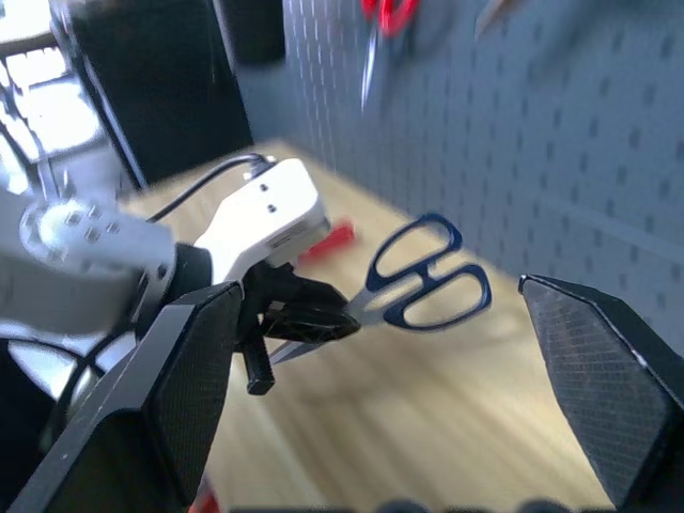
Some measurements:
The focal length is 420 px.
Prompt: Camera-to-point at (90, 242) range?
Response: 19.0 cm

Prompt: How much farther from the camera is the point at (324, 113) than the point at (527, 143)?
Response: 21.1 cm

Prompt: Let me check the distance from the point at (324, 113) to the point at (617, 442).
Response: 47.7 cm

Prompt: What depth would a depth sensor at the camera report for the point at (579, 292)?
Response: 8.5 cm

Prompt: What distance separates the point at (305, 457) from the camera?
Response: 28.5 cm

